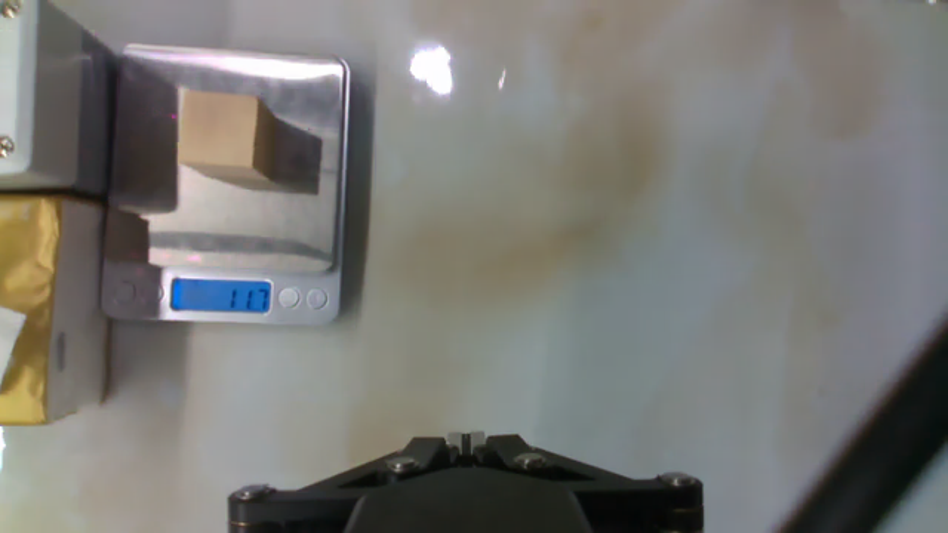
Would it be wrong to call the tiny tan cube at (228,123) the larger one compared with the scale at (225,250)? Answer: Yes
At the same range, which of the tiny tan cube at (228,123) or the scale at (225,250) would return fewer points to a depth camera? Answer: The tiny tan cube
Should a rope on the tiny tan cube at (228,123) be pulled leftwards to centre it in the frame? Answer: No
